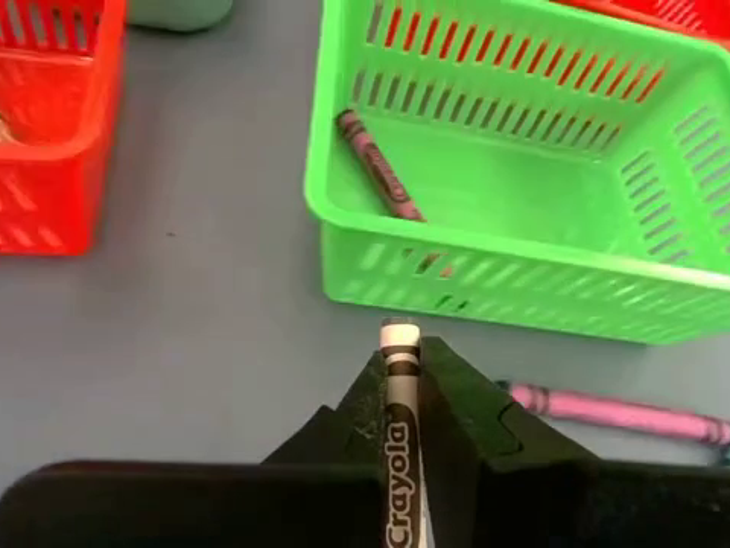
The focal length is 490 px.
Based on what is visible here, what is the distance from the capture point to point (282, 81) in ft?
0.666

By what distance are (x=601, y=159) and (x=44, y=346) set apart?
0.736ft

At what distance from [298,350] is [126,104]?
11.3 cm

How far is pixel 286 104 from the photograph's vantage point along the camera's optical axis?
0.646 feet

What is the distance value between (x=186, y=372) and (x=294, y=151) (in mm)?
93

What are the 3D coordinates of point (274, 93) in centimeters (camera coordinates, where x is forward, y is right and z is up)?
(19.8, -3.7, 7.3)

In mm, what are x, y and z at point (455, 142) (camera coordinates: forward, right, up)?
(208, 37, 55)

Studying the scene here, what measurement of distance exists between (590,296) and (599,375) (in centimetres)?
4.7

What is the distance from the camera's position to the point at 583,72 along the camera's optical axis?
0.632ft

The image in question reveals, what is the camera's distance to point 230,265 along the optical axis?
154 millimetres

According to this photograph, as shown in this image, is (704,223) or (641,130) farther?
(641,130)

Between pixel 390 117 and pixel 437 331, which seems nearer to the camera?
pixel 437 331

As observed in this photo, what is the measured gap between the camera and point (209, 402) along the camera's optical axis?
0.131 meters

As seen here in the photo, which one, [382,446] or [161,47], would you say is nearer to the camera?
[382,446]

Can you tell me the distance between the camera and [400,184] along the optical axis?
17.8 centimetres

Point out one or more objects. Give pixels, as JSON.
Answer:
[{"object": "dark crayon", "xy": [397, 442]}]

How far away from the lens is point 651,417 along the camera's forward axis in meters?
0.158

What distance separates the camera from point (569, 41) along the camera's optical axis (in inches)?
7.19
